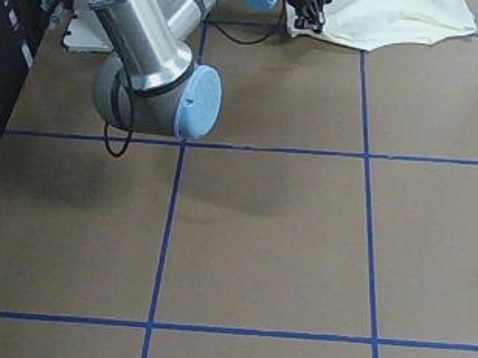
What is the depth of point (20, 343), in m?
1.00
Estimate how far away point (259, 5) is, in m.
1.15
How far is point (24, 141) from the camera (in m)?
1.25
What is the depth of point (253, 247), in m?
1.11
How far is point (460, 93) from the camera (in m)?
1.34
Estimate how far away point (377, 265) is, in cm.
108.5
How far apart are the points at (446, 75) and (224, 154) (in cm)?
57.5
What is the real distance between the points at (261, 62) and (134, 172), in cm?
42.1
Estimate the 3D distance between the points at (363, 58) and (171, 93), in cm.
69.9
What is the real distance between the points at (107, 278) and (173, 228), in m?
0.15
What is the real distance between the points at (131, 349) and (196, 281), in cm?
16.5
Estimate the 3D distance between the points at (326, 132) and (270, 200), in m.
0.22
